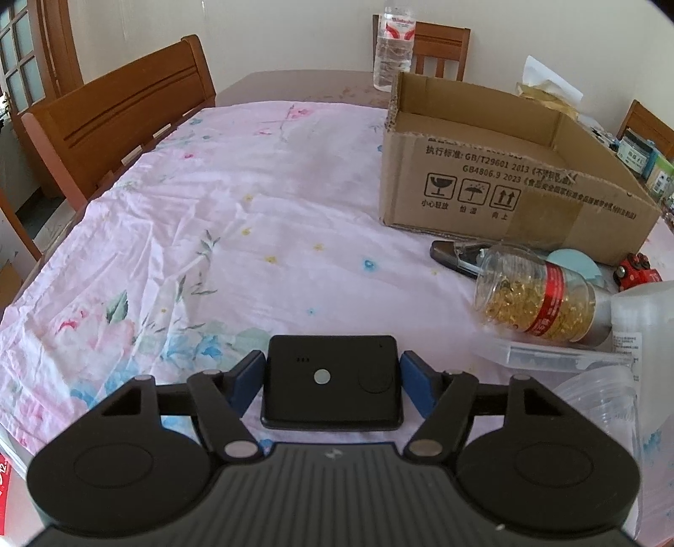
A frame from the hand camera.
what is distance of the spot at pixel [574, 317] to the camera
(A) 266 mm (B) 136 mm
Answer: B
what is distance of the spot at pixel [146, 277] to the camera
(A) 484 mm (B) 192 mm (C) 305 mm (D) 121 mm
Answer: B
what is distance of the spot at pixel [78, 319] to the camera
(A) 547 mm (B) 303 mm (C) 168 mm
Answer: C
